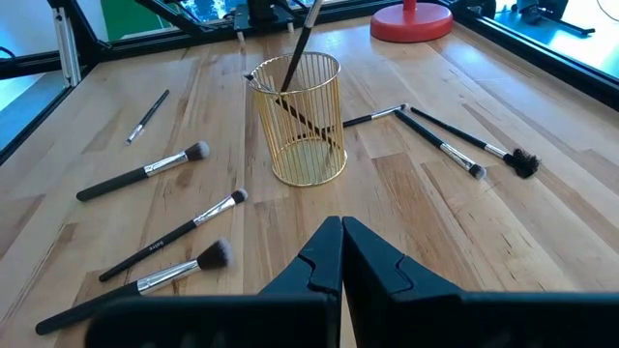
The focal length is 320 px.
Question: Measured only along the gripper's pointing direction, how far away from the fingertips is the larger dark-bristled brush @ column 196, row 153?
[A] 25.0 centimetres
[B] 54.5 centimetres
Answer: [A] 25.0 centimetres

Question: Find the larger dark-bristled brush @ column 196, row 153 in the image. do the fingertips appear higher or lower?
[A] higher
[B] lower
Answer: [B] lower

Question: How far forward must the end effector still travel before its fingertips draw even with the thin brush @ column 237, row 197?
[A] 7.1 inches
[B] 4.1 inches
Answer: [A] 7.1 inches

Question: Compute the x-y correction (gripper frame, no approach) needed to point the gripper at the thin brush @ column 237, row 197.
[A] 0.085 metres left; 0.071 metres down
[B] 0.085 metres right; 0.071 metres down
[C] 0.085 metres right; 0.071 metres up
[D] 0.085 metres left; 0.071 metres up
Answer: [A] 0.085 metres left; 0.071 metres down

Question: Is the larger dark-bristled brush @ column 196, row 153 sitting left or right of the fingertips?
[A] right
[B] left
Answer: [B] left

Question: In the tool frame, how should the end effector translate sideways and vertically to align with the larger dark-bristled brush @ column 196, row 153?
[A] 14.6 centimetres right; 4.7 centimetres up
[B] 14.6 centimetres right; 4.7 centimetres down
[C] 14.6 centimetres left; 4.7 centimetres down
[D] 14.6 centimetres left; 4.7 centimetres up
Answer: [C] 14.6 centimetres left; 4.7 centimetres down

